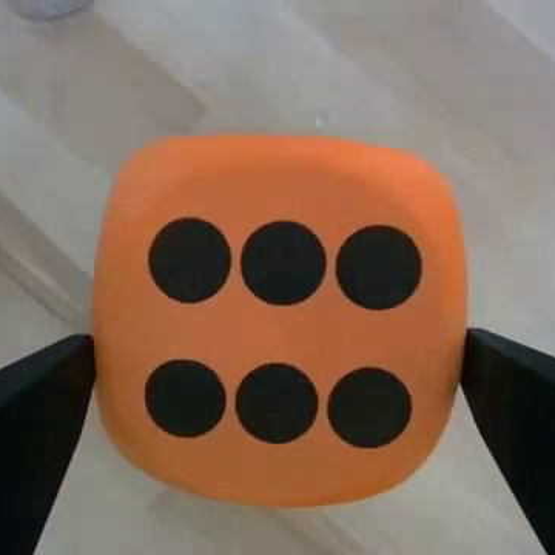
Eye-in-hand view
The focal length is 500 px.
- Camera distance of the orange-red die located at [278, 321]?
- 10.2cm
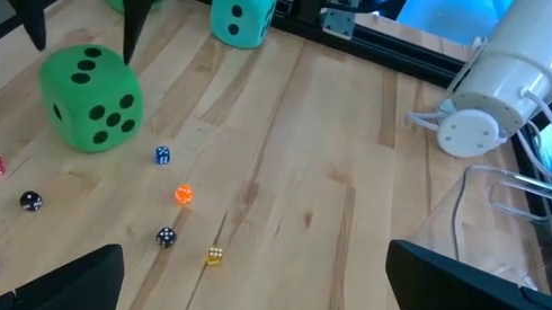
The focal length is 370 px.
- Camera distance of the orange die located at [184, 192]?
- 37.0cm
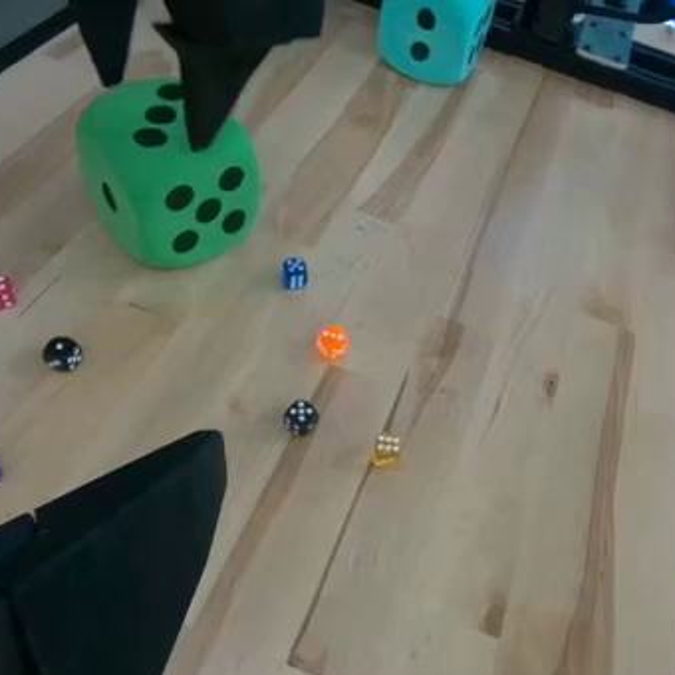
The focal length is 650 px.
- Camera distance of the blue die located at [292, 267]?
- 39.5cm
